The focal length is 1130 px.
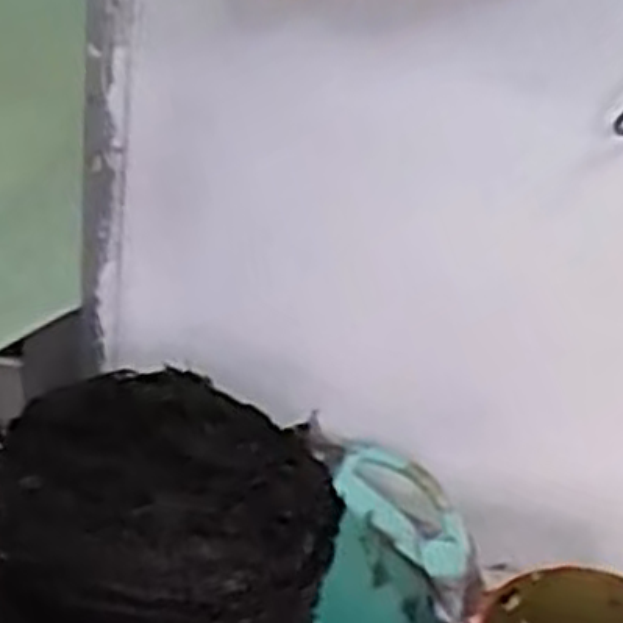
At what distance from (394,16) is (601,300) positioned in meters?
0.29

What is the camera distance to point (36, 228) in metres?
0.80

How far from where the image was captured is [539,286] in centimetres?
90.1

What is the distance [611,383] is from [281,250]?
29.9 cm

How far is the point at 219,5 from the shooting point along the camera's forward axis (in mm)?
761

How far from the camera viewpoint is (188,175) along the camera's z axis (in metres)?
0.81

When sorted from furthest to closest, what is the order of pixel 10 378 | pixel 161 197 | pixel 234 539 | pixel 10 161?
1. pixel 10 378
2. pixel 161 197
3. pixel 10 161
4. pixel 234 539

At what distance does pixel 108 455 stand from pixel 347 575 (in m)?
0.29

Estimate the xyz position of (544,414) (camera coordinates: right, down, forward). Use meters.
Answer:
(0.197, 0.088, 0.957)

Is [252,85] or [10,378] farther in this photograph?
[10,378]

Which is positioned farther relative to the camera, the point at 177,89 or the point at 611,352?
the point at 611,352

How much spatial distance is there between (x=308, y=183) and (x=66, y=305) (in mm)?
205

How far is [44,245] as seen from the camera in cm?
81.1

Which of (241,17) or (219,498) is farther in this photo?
(241,17)

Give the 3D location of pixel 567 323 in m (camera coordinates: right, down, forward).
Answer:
(0.206, 0.011, 0.915)

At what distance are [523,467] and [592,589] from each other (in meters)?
0.20

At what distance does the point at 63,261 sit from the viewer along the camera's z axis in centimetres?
82.8

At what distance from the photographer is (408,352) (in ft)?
3.06

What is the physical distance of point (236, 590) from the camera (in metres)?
0.61

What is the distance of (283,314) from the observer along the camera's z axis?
0.89 m

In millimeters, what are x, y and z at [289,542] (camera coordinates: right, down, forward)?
(-13, 133, 641)

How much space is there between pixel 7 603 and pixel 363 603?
33.5cm

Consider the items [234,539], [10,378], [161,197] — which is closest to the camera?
[234,539]
